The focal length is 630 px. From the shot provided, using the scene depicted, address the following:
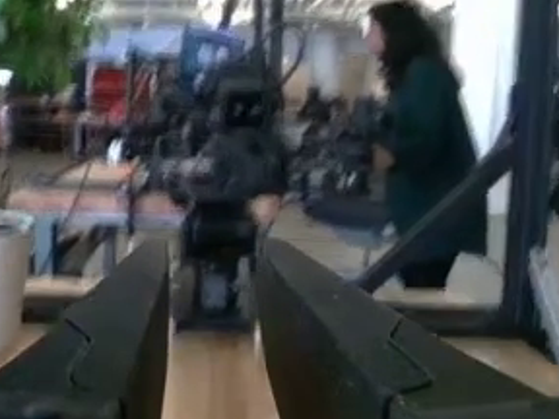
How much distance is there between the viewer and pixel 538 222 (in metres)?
0.805

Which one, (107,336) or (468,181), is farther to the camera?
(468,181)

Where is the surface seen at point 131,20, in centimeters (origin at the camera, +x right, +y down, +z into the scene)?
(-125.0, -159.8, 509.5)

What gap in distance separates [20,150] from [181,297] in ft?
15.301

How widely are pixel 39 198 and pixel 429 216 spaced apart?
144.2 centimetres

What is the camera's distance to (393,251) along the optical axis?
2.642 ft

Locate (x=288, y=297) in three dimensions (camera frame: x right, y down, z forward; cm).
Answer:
(0.1, 1.2, 8.8)

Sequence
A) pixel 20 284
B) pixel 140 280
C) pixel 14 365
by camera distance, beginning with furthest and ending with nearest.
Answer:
1. pixel 20 284
2. pixel 140 280
3. pixel 14 365

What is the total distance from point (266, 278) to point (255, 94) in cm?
55.5

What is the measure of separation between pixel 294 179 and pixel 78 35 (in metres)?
0.288

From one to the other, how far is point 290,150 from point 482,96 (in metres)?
4.177

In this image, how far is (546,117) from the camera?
2.594ft

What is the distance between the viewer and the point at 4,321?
66.9 cm

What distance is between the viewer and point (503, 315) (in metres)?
0.831

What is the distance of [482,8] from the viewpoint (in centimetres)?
445.0

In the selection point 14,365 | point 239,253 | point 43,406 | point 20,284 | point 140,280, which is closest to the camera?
point 43,406

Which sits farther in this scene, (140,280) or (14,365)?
(140,280)

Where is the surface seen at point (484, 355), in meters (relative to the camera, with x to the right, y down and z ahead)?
(0.221, 0.161, 0.766)

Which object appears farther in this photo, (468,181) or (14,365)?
(468,181)

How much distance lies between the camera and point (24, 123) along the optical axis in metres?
4.894

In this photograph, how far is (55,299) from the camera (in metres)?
0.819

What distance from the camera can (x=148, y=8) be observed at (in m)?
5.113

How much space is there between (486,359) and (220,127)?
393mm
